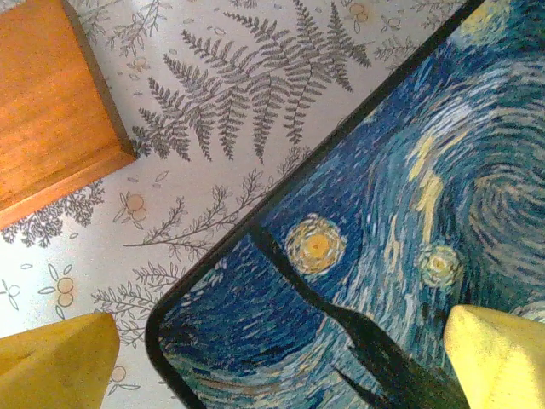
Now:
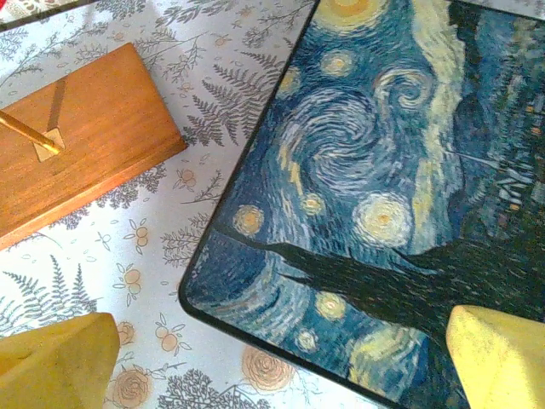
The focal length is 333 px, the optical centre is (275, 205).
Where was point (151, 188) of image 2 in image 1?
[81, 219]
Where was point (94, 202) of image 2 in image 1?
[0, 233]
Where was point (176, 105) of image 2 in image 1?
[124, 91]
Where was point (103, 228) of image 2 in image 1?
[10, 275]
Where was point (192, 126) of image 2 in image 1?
[145, 126]
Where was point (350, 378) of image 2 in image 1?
out of view
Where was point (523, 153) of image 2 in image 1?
out of view
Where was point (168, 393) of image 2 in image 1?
out of view
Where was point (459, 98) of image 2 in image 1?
out of view
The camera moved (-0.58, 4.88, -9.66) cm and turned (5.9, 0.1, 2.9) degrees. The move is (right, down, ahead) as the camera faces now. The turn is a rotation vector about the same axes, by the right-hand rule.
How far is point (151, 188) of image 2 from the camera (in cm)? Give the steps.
Same point in image 1: (81, 219)
Lens distortion: small
Without the rotation = (81, 219) rotated by (-5.9, -0.1, -2.9) degrees = (80, 264)
Parallax in y = 264 - 188 = 76 px
Pixels from centre = 264 - 205 = 59 px
Depth = (focal length * move down - pixels from centre * move ahead) / parallax = (333 * 4.88 - 59 * (-9.66)) / 76 = (1625.04 - (-569.94)) / 76 = 2194.98 / 76 = 28.9 cm
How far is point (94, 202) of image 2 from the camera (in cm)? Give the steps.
Same point in image 1: (0, 233)
Lens distortion: small
Without the rotation = (0, 233) rotated by (-5.9, -0.1, -2.9) degrees = (-3, 282)
Parallax in x = -3 - 94 = -97 px
Pixels from centre = -3 - 275 = -278 px
Depth = (focal length * move right - pixels from centre * move ahead) / parallax = (333 * (-0.58) - (-278) * (-9.66)) / (-97) = (-193.14 - 2685.48) / (-97) = -2878.62 / (-97) = 29.7 cm
